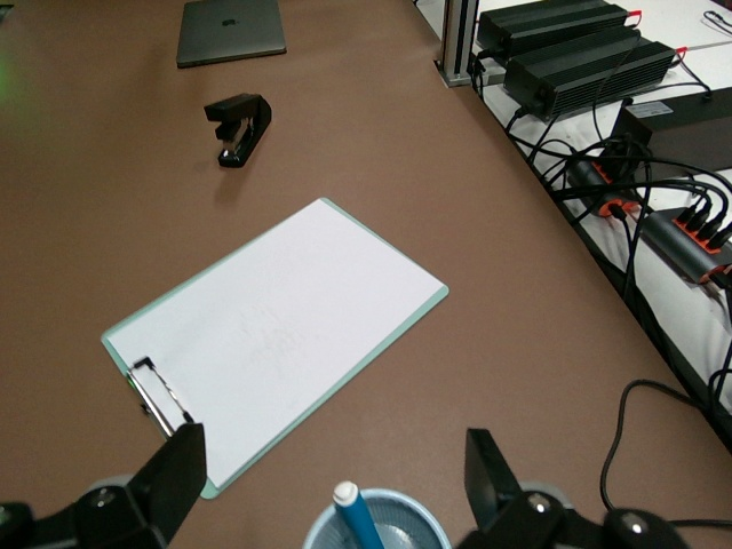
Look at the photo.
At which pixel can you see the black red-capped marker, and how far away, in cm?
Black red-capped marker not found.
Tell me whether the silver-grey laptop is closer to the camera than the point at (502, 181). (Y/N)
N.
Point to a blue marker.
(357, 520)
